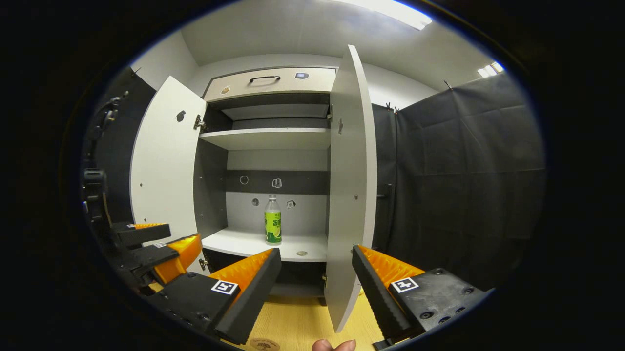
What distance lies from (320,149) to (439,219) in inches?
33.30

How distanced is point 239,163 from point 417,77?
14.393ft

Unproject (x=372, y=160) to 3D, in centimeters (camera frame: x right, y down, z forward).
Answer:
(7.7, -2.7, 19.3)

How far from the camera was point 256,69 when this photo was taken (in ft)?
1.470

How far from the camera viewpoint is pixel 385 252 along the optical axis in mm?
1082

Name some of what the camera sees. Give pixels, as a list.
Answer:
- small round coaster [261, 344]

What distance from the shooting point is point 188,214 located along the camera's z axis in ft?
1.239

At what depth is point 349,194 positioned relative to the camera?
0.265 meters

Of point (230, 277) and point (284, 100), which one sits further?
point (284, 100)

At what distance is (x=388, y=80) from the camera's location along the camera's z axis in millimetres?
2258

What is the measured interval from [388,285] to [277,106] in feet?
2.203

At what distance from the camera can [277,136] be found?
512mm

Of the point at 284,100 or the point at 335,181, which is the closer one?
the point at 335,181

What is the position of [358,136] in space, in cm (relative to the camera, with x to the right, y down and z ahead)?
(6.8, -7.4, 22.2)

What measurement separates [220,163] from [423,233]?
125.2cm

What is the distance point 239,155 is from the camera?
0.717 meters

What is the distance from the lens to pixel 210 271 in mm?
425

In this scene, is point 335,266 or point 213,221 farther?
point 213,221
